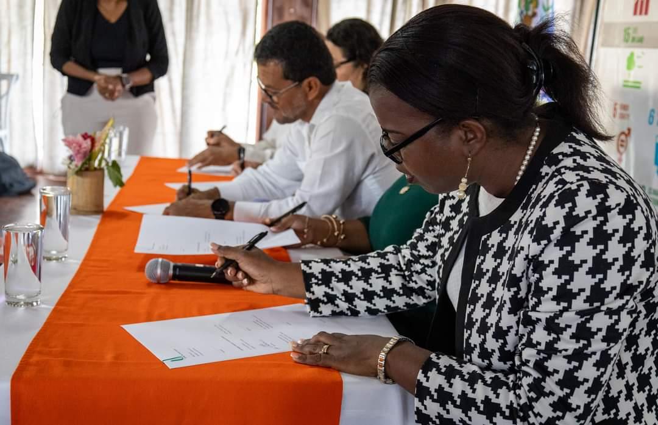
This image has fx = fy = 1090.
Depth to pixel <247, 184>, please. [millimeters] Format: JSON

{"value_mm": 2471}

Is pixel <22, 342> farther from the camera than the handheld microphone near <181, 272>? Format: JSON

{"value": false}

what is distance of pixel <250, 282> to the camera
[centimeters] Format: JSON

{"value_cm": 168.2}

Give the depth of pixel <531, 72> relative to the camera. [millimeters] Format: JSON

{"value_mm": 1378}

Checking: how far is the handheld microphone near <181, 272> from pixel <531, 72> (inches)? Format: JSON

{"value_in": 24.6}

